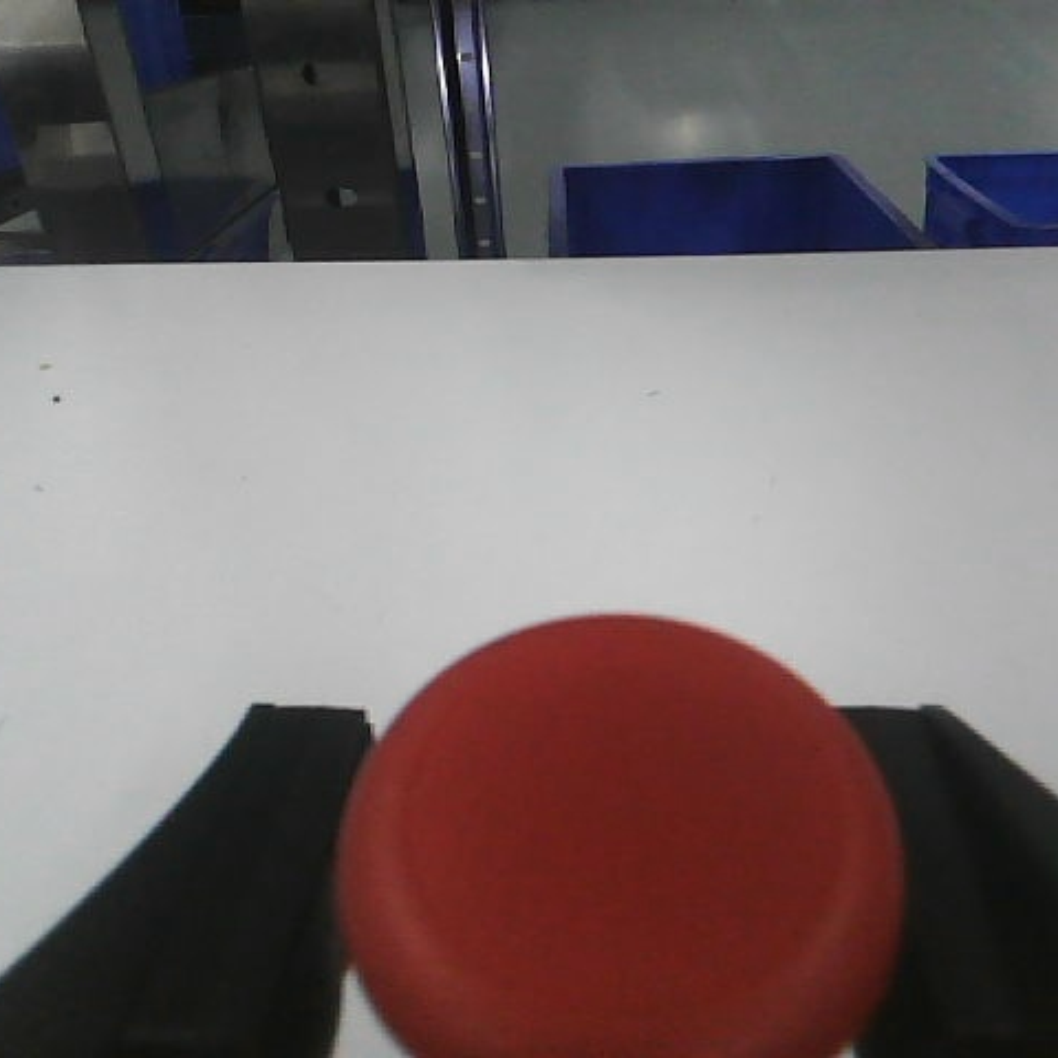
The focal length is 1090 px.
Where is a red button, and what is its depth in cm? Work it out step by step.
Position in the image: (620, 838)
Endpoints: (340, 837), (898, 837)
Span in pixels = 898 - 340 = 558 px
True span ≈ 4.1 cm
Distance from the camera = focal length × true span / span in pixels = 1090 × 4.1 / 558 = 8.0 cm
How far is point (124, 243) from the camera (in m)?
0.42
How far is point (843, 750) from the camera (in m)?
0.09
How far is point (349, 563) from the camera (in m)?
0.21
